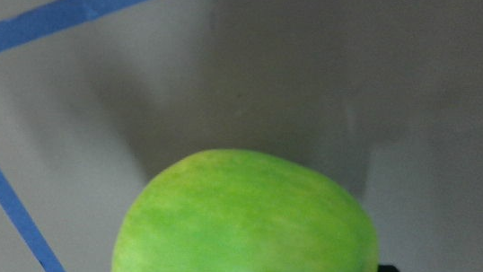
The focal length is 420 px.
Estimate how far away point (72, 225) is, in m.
0.182
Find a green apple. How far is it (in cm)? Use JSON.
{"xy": [242, 245], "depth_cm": 11.9}
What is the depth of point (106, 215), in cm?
17.8
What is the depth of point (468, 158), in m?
0.154
